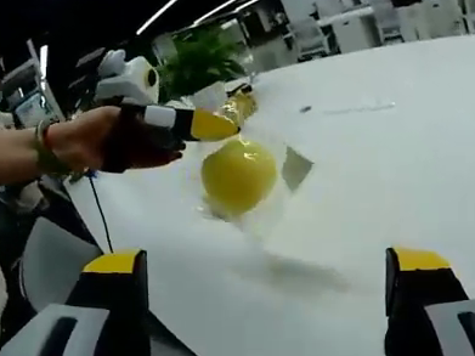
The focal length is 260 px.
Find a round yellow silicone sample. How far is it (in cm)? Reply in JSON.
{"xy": [238, 175], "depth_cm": 26.2}
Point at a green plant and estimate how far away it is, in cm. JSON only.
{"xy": [201, 54], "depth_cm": 89.5}
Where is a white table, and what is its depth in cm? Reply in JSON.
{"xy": [458, 157], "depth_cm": 30.7}
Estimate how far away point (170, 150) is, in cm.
28.4
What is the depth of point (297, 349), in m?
0.187
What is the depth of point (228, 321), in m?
0.242
